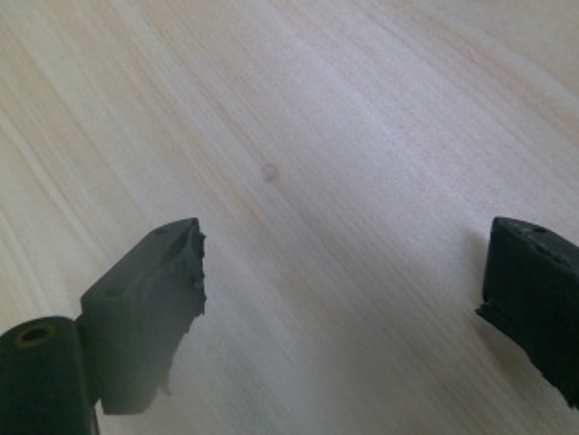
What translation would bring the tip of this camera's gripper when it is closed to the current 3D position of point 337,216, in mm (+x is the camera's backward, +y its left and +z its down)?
(-12, -1, -7)

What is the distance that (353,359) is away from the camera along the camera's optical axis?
0.116 m

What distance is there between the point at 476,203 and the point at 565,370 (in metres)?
0.056

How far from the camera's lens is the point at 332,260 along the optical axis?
4.80 inches

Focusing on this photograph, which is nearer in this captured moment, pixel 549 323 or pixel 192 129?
pixel 549 323

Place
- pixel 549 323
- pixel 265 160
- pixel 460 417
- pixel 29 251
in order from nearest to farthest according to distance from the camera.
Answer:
pixel 549 323 < pixel 460 417 < pixel 265 160 < pixel 29 251

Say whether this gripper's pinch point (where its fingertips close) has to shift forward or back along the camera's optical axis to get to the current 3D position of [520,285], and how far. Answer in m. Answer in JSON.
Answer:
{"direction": "back", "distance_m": 0.034}

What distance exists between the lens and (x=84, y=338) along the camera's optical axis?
0.219 ft

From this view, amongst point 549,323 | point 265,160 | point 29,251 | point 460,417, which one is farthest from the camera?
point 29,251

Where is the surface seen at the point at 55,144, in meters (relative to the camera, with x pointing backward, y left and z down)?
(-0.158, 0.092, -0.029)

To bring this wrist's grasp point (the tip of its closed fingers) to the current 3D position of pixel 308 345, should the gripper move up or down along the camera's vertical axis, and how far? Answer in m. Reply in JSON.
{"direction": "down", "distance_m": 0.033}

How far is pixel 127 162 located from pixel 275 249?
0.066m

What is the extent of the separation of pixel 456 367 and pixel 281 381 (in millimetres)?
52

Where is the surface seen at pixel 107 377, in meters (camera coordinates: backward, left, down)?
(-0.068, 0.031, 0.027)

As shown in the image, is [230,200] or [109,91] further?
[109,91]

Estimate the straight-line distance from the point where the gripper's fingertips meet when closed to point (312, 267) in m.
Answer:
0.016

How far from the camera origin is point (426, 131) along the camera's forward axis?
0.120 metres

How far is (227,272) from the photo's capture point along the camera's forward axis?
13.0cm

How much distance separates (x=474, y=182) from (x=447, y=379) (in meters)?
0.057

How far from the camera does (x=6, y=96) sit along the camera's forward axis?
168 millimetres

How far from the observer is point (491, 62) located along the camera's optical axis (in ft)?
0.385

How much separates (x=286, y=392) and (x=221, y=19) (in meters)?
0.131

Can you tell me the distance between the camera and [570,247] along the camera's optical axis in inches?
2.83

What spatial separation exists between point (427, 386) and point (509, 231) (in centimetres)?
5.5

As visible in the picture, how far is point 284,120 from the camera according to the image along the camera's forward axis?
13.3 cm

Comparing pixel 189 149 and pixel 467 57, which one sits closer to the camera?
pixel 467 57

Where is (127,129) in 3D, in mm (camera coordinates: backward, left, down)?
(-150, 60, -33)
